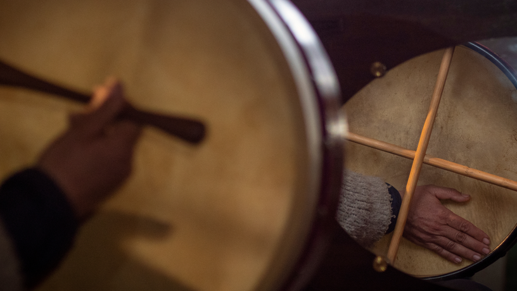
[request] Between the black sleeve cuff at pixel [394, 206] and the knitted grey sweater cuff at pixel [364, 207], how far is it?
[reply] Around 8 cm
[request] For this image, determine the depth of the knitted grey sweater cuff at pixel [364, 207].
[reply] Around 64 cm
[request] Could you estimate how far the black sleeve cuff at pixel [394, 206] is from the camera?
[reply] Around 67 cm
